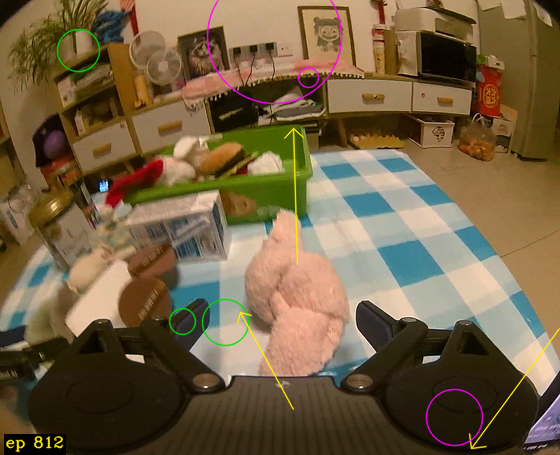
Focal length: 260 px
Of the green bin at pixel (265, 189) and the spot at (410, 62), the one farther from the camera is the spot at (410, 62).
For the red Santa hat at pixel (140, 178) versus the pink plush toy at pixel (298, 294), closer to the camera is the pink plush toy.
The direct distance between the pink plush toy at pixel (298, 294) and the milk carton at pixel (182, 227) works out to 14.3 cm.
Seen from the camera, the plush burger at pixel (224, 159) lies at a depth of 33.2 cm.
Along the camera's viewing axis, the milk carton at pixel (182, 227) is 25.0 cm out.
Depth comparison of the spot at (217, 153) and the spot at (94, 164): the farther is the spot at (94, 164).
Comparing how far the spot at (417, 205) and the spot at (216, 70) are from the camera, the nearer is the spot at (417, 205).
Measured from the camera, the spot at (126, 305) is 19.3 cm away.
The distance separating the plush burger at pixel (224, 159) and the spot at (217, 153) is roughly 2.1 cm.
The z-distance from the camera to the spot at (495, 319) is 16.9 cm.
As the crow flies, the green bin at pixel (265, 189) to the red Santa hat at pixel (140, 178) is 15.9 cm.
